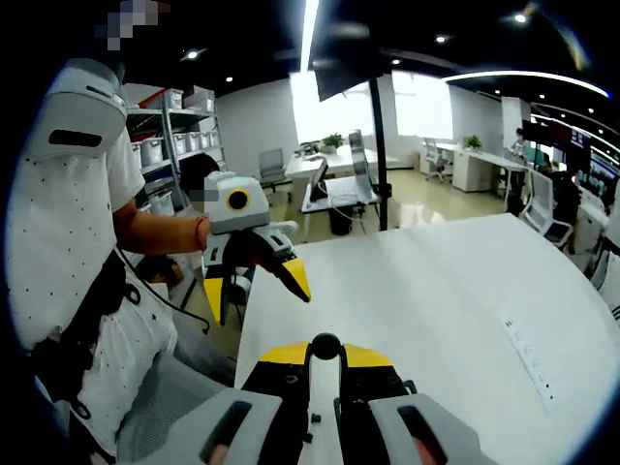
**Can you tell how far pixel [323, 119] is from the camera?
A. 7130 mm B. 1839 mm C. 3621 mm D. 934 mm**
C

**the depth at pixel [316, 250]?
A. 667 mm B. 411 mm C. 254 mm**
A

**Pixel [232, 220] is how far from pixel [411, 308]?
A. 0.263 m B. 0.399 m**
B

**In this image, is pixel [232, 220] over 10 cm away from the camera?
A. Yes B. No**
A

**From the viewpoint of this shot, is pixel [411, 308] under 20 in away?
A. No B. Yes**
B

